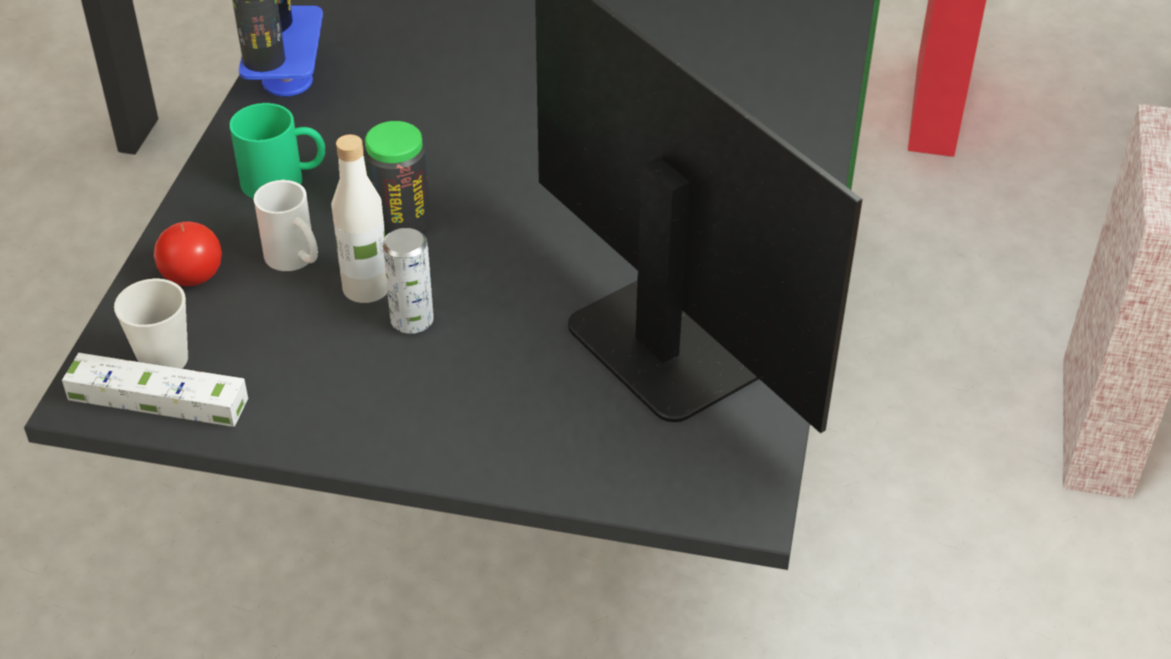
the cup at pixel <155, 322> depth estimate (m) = 2.0
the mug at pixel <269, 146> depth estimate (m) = 2.2
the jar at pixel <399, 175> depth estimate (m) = 2.1
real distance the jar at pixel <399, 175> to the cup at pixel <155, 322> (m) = 0.4
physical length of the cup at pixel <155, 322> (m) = 0.1
